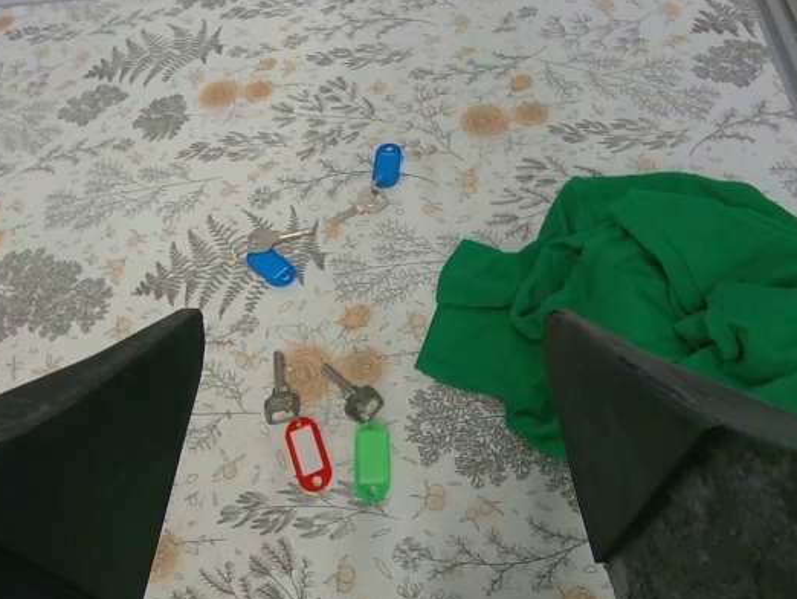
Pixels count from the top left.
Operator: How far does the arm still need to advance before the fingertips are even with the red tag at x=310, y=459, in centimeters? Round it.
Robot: 6 cm
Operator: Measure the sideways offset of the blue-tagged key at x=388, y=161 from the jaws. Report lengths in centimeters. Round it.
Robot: Right by 1 cm
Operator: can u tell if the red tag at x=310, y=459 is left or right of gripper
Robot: Left
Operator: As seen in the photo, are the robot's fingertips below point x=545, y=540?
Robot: No
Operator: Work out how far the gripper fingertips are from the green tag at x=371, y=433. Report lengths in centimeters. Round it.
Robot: 25 cm
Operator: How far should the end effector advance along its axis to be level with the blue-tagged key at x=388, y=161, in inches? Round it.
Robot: 12 in
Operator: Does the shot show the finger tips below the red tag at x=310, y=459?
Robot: No
